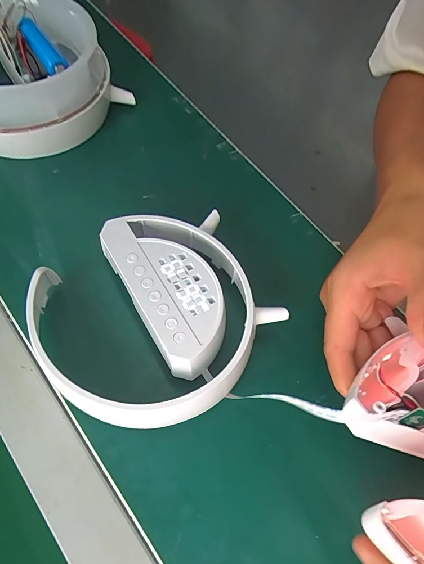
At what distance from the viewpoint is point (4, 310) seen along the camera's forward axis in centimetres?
25.0

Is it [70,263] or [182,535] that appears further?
[70,263]

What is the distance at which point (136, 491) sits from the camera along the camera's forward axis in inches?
7.34

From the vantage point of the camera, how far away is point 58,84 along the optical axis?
324 millimetres

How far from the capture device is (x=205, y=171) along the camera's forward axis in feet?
1.176

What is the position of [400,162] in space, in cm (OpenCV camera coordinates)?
(13.2, -7.5, 28.0)

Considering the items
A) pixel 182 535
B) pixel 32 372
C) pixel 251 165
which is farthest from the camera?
pixel 251 165

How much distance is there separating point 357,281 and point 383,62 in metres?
0.261

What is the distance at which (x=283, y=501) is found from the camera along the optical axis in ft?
0.621

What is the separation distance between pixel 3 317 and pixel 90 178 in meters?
0.158

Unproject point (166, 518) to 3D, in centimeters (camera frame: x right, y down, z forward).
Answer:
(-2.8, 14.4, 17.8)

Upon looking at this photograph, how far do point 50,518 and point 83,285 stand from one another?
16.1 centimetres

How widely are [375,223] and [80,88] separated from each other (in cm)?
27.4

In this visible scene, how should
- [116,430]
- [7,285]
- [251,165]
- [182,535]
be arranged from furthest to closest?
[251,165], [7,285], [116,430], [182,535]

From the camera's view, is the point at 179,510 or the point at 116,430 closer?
the point at 179,510

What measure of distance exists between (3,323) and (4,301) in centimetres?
2.0

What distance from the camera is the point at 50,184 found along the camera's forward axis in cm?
32.9

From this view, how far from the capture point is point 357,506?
0.620 feet

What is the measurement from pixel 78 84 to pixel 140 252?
18.0 centimetres

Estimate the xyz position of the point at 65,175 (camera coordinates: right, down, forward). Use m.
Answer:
(-0.134, -0.086, 0.338)

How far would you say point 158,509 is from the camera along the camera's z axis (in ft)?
0.594

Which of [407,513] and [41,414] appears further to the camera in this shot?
[41,414]

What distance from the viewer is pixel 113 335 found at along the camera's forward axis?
9.63 inches
